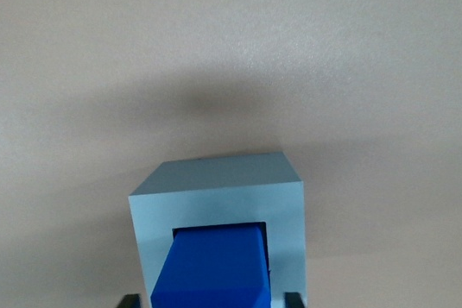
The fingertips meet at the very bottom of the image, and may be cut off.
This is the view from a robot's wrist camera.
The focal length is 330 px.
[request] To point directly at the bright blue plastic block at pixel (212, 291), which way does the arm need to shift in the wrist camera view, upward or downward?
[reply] up
